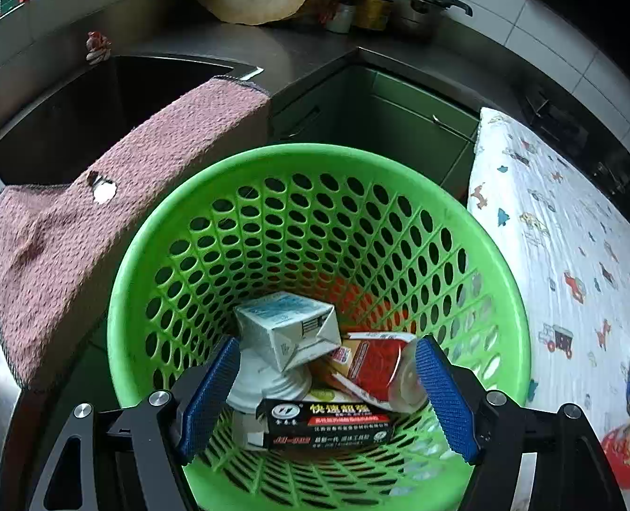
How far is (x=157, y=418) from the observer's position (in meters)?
0.064

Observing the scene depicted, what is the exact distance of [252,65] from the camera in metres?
0.370

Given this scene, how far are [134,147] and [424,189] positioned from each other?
0.271 meters

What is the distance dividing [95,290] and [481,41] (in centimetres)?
122.1

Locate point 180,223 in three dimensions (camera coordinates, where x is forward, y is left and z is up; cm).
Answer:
(17.9, 9.0, 2.2)

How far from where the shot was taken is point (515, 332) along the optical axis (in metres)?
0.163

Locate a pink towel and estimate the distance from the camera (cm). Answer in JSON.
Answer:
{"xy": [90, 223], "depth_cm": 18.0}

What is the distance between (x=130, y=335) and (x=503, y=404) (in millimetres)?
165

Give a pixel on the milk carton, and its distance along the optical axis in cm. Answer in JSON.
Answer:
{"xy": [286, 329], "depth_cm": 23.9}

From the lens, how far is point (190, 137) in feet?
0.810

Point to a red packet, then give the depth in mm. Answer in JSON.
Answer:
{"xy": [373, 360], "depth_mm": 220}

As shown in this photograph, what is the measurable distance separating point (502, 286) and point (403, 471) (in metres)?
0.151

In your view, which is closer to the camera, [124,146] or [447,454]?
[447,454]

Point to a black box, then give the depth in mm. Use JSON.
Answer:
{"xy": [326, 422], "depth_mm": 205}

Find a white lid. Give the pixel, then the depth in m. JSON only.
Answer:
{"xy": [269, 383], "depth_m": 0.239}

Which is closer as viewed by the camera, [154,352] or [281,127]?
[154,352]

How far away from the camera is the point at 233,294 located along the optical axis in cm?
29.7

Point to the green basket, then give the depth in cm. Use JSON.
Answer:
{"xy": [137, 289], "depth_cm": 14.4}

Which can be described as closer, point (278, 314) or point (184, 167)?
point (184, 167)

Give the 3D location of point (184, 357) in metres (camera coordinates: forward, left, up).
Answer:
(0.198, 0.102, -0.078)

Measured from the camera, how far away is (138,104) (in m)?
0.451

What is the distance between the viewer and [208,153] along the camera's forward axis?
0.816ft

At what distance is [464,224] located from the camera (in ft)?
0.698
